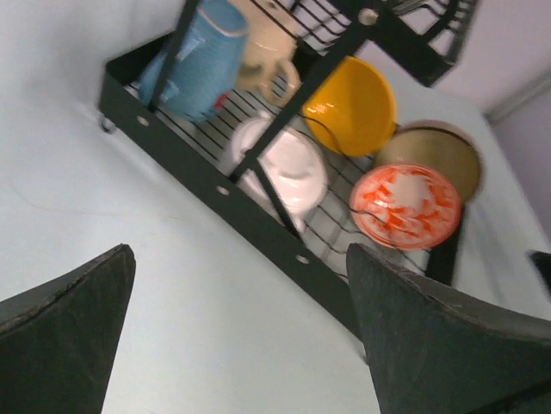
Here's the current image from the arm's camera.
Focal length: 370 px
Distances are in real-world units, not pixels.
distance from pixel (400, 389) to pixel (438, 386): 22 mm.
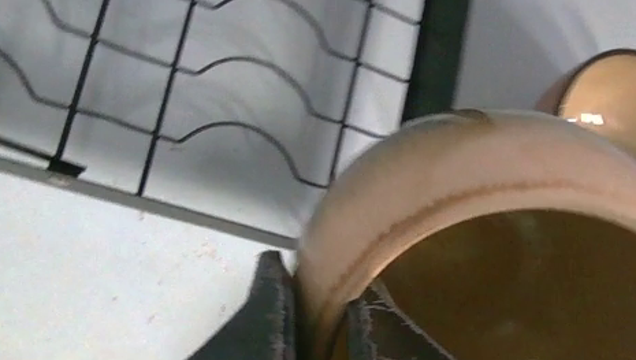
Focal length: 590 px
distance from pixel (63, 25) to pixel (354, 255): 219 mm.
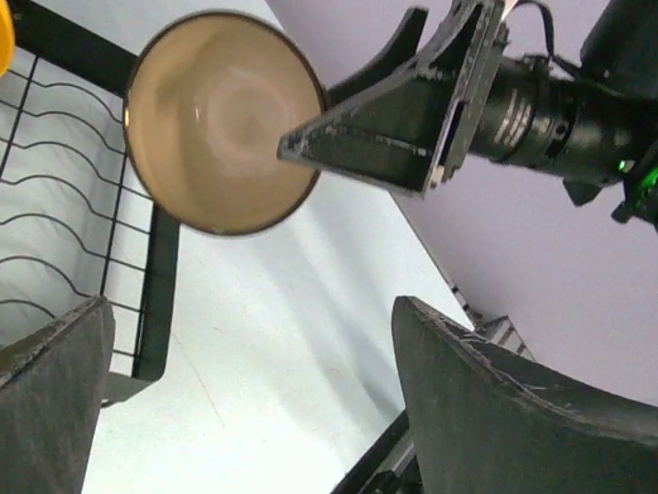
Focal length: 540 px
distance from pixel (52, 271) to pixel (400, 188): 252 mm.
